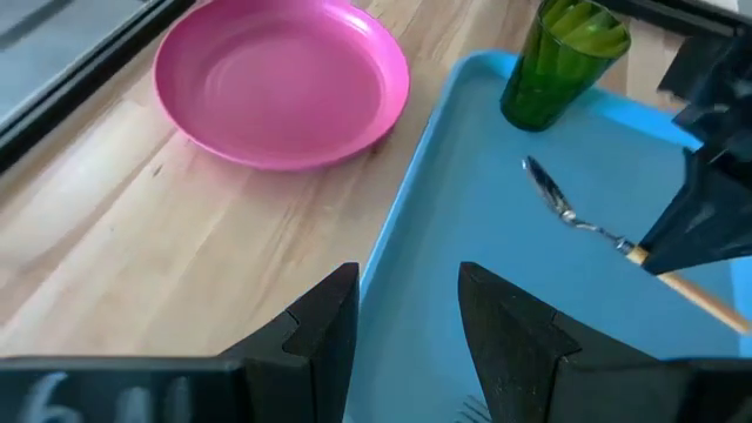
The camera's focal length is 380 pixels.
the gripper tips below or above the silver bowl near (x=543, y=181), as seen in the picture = Below
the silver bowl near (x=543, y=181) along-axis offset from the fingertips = 29.1 cm
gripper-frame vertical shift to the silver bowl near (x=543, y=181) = 4.8 cm down
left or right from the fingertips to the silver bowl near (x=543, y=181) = Right
